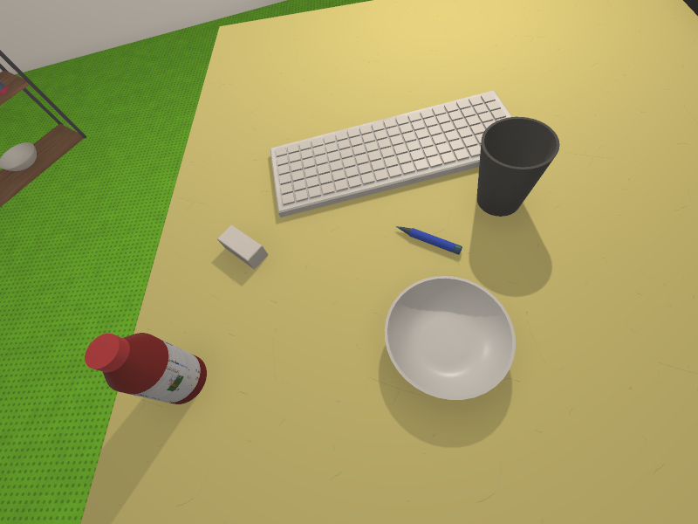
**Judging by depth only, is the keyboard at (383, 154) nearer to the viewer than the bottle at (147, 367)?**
no

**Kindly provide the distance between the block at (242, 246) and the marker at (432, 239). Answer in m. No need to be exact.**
about 0.24 m

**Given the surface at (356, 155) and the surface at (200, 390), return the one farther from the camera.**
the surface at (356, 155)

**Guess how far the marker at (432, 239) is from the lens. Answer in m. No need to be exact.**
about 0.43 m

